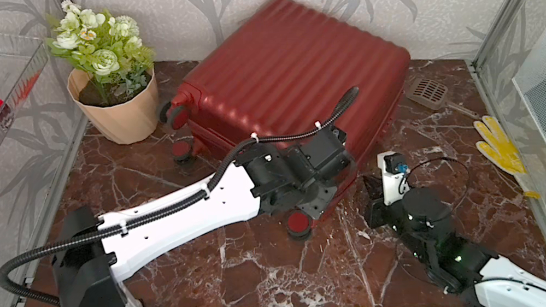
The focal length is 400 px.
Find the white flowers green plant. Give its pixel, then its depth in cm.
(119, 62), 87.1 cm
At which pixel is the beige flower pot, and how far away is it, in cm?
(122, 108), 91.2 cm
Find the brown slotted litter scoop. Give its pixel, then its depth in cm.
(429, 93), 112.8 cm
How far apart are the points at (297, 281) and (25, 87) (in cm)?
65.1
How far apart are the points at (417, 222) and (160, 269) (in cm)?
54.1
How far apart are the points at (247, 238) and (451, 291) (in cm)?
43.4
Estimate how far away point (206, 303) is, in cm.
80.6
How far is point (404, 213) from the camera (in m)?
0.641
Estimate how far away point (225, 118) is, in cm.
82.3
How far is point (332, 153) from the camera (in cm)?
54.8
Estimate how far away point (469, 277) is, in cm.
58.2
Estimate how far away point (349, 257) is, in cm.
86.5
